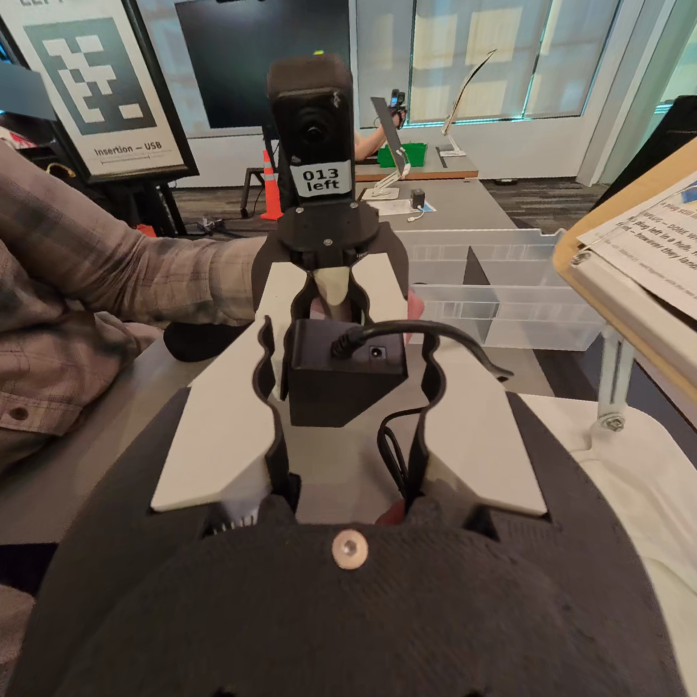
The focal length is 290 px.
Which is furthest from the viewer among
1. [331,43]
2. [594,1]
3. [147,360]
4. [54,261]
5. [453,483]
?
[594,1]

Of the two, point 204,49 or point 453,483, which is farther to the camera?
point 204,49

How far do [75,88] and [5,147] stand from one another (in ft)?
1.410

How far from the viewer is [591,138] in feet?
13.016

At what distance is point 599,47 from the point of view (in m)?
3.485

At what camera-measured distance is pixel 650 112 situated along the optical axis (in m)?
3.450

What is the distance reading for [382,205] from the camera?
1279mm

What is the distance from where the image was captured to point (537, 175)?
4293mm

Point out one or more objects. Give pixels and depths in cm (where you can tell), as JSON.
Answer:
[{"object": "small round socket", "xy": [376, 352], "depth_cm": 12.5}, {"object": "orange cone", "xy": [269, 188], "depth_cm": 331.9}, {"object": "clear plastic bin", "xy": [509, 301]}, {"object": "framed black-and-white sign", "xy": [94, 86], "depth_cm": 54.7}]

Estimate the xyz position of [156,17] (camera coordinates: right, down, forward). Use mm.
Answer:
(-2308, -3985, 3518)

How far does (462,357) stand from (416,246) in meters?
0.472

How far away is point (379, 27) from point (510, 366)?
518.3cm

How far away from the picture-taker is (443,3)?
3456 millimetres

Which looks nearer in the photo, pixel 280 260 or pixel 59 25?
pixel 280 260

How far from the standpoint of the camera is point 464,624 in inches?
1.65

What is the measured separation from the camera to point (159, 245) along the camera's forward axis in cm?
36.7

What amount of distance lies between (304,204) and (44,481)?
37.0 centimetres

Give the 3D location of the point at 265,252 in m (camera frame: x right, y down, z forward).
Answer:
(-0.057, -0.066, 0.202)
